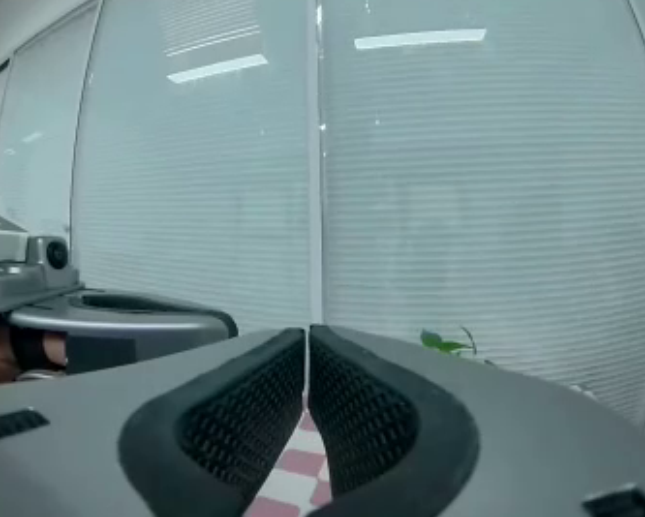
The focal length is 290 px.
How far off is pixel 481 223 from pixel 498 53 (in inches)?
18.73

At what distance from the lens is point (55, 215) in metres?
1.018

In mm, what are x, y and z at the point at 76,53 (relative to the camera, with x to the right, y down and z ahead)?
(-1175, -881, 883)

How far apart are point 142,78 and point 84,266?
78.3cm

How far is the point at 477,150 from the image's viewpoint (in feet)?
2.191

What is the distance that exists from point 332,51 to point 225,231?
0.620m

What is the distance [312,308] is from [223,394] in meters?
0.737

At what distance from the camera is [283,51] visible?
2.336 ft

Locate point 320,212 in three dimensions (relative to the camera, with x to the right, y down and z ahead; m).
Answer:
(-0.005, -0.122, 0.768)

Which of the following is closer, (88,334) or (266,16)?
(88,334)

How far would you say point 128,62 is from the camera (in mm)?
828

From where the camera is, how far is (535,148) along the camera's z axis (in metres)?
0.631

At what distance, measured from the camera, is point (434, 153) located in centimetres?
69.4

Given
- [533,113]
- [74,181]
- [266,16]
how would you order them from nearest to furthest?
[533,113] < [266,16] < [74,181]

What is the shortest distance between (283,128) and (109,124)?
0.738m

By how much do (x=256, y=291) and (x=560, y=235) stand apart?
84.6 cm

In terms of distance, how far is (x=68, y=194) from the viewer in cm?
98.0

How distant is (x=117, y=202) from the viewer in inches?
36.28

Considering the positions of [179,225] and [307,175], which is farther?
[179,225]

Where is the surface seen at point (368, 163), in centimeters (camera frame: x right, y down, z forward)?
(12.5, -24.5, 73.4)

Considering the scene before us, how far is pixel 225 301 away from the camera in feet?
2.900

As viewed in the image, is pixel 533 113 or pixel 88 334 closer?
pixel 88 334

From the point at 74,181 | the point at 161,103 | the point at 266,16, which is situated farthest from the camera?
the point at 74,181
